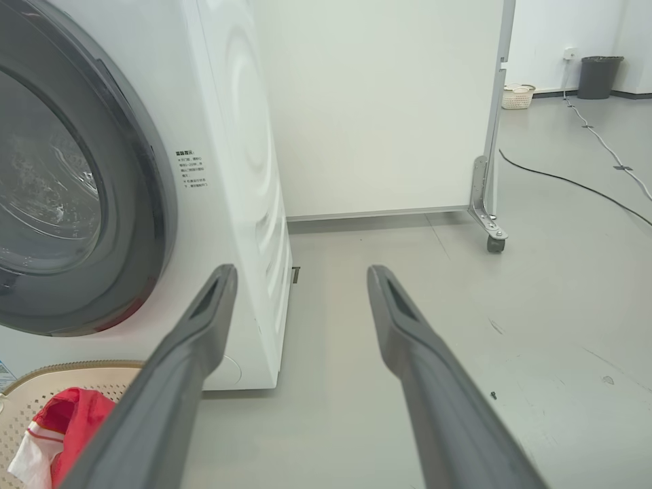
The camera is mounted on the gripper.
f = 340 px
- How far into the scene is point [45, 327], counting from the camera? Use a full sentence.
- The scene depth at point [45, 327] is 43.2 cm.
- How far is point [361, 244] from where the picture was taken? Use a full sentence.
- The distance between the camera and point [361, 244] comes out to 105.8 cm.
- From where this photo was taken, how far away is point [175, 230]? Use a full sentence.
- In this image, the depth of point [175, 230] is roughly 40.1 cm.
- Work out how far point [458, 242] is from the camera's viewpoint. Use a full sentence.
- Relative to the camera, point [458, 242] sits at a depth of 101.7 cm.
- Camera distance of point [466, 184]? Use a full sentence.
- The picture puts point [466, 184] at a depth of 101.1 cm.
